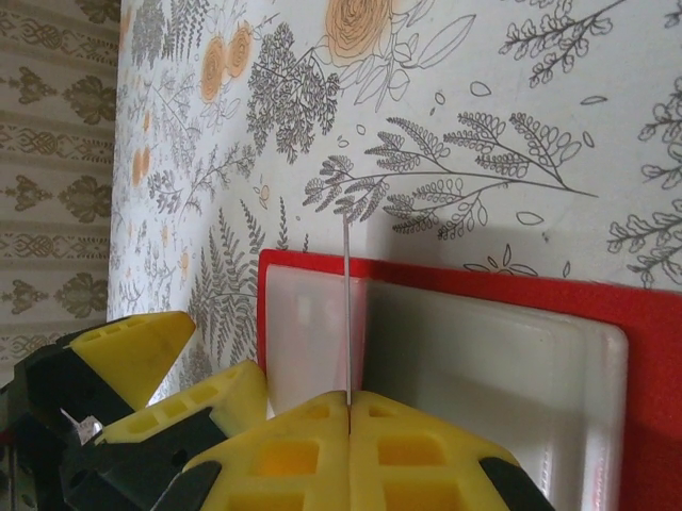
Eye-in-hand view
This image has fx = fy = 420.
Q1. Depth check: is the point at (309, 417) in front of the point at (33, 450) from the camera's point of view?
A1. yep

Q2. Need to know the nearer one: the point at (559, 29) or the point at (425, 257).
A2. point at (559, 29)

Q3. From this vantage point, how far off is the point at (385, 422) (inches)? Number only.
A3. 3.0

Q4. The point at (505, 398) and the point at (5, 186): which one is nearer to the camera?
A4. point at (505, 398)

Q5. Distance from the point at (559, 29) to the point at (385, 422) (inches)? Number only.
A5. 3.6

